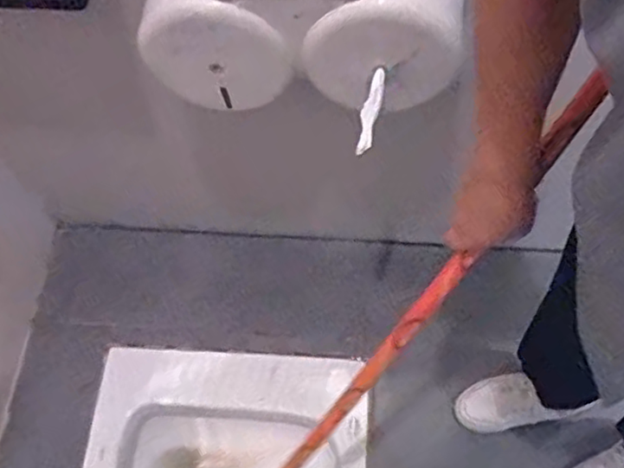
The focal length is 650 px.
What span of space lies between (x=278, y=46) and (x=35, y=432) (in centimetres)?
86.4

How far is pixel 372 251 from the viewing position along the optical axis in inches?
51.80

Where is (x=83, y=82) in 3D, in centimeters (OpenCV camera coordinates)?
(-34.7, -22.9, 101.4)

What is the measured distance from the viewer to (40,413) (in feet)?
3.87

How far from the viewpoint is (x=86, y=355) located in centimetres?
123.0

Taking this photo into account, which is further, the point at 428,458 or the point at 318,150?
the point at 318,150

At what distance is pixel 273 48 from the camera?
720 millimetres

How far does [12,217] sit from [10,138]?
0.16 m

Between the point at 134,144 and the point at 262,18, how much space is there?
0.55 m

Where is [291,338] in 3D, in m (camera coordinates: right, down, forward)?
(-0.039, 0.202, 1.238)

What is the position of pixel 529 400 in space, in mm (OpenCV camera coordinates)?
(371, 285, 1075)

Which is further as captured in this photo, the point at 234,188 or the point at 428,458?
the point at 234,188

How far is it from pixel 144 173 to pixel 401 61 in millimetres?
637

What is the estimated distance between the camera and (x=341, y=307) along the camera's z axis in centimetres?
126.1

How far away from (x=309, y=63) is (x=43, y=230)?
0.67 metres

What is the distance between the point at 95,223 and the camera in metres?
1.22

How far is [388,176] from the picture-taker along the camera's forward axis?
4.432 ft

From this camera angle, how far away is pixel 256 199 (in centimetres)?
132.4

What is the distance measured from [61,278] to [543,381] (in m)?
0.88

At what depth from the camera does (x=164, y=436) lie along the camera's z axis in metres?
1.21
